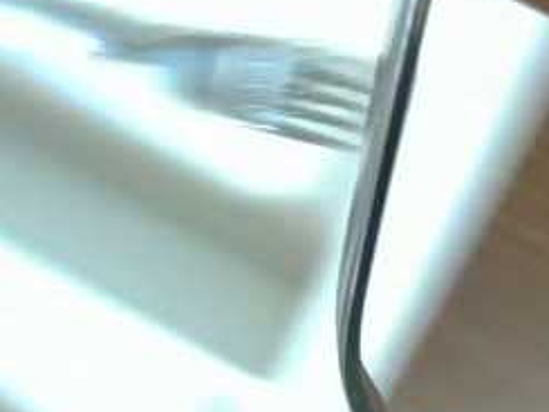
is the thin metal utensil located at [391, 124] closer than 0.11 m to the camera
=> no
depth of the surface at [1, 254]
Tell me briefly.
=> Looks like 0.260 m.
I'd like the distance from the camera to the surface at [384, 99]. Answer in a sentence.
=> The depth is 0.222 m.
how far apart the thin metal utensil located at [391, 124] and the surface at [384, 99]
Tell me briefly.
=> Close to 0.008 m.
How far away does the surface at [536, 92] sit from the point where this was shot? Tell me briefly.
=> Roughly 0.211 m.
